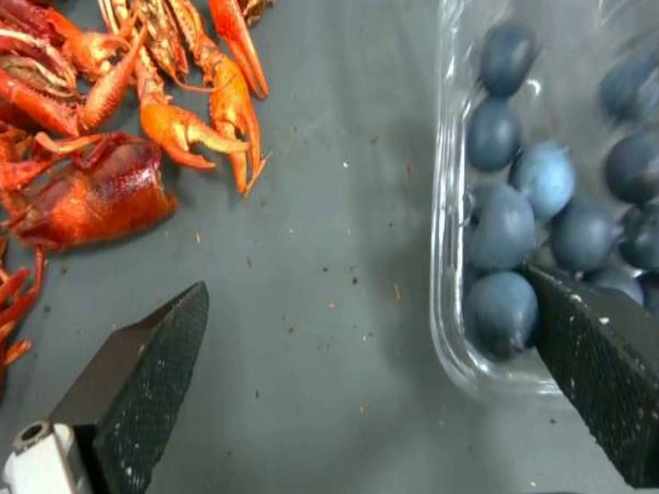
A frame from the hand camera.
<question>Need the closer of pixel (147, 409) and pixel (349, 415) to the camera.
[A] pixel (147, 409)
[B] pixel (349, 415)</question>
<answer>A</answer>
<question>From pixel (101, 173), how far is pixel (349, 415)?
[A] 0.11 meters
[B] 0.16 meters
[C] 0.36 meters
[D] 0.24 meters</question>
<answer>A</answer>
<question>I need to know if pixel (101, 173) is closer than 0.07 meters to the camera.
[A] No
[B] Yes</question>
<answer>A</answer>
<question>Which is at less depth: pixel (154, 259) or pixel (408, 144)?
[A] pixel (154, 259)
[B] pixel (408, 144)</question>
<answer>A</answer>
<question>Say the depth of pixel (97, 155).
[A] 0.07 meters
[B] 0.34 meters
[C] 0.20 meters
[D] 0.12 meters</question>
<answer>D</answer>
